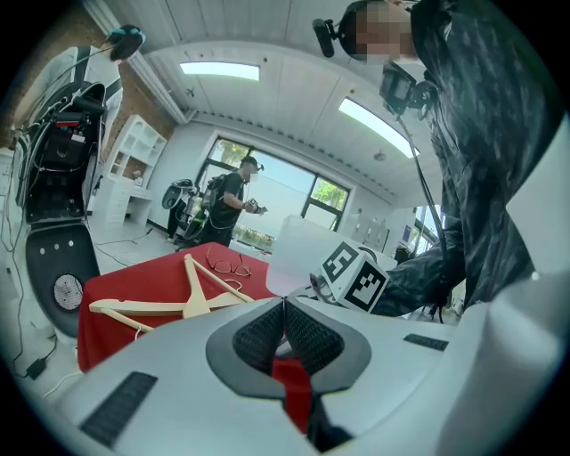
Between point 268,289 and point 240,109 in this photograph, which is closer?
point 268,289

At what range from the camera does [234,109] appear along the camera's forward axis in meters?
2.25

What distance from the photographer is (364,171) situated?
2.92 m

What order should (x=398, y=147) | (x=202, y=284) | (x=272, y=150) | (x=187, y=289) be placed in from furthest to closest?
(x=272, y=150), (x=398, y=147), (x=202, y=284), (x=187, y=289)

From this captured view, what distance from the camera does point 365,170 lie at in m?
2.87

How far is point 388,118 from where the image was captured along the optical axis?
1351mm

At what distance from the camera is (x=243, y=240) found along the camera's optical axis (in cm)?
321.6

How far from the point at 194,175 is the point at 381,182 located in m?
4.73

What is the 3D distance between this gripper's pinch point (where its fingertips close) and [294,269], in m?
0.30

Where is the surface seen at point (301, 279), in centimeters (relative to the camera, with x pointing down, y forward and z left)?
(15.8, 39.9, -4.5)

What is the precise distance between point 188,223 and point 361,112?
336.4 centimetres

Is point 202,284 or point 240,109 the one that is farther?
point 240,109

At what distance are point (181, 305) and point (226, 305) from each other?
9.4 centimetres

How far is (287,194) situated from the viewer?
10.821ft

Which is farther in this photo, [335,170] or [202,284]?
[335,170]

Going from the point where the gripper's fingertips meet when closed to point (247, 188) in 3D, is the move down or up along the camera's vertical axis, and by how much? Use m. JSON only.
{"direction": "up", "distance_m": 1.037}

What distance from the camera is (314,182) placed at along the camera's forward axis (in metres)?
3.34

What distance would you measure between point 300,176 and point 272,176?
2.388ft

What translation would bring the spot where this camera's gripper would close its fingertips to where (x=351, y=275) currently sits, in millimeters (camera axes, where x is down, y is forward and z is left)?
(4, 39, -70)

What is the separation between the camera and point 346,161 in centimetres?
289.0

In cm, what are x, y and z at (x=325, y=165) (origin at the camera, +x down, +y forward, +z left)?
(-151.8, 299.4, -93.0)

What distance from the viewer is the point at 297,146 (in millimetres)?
2856

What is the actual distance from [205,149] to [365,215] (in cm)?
443.5

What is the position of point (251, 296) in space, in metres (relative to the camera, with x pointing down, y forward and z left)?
(0.195, 0.356, 0.101)

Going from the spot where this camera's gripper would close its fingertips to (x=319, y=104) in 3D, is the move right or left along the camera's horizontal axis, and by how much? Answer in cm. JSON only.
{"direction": "right", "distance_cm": 50.9}

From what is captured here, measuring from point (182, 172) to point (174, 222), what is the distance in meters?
1.42

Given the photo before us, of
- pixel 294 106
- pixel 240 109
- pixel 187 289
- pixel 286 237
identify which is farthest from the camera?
pixel 240 109
